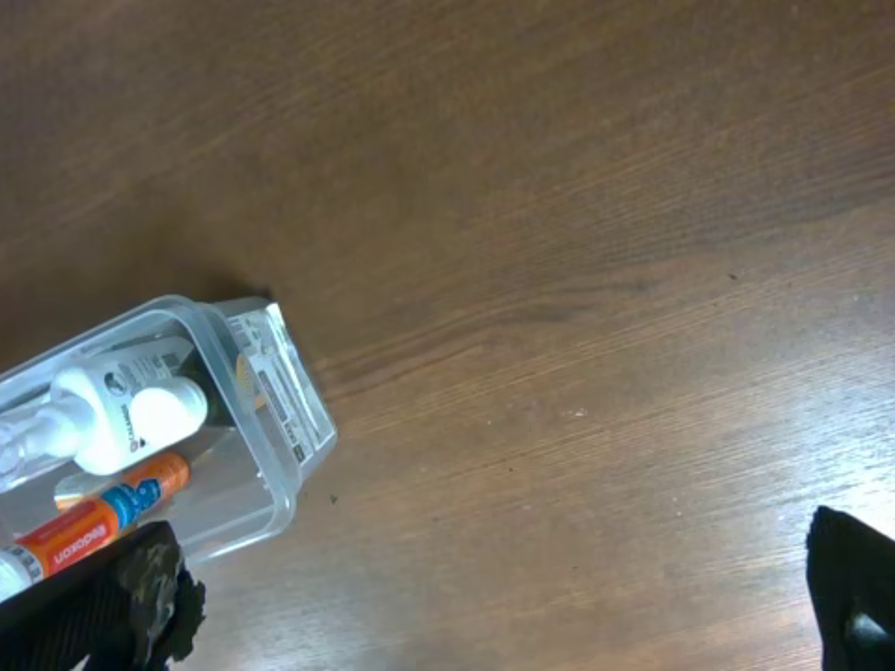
the white cap seen at (x=170, y=407) separation from fingertips (centimeters): 23.8
the white bottle seen at (x=79, y=427) left/right from fingers (centimeters; use signs: + is right): -19.7
end effector approach distance the white bottle seen at (x=79, y=427) (centimeters): 18.0
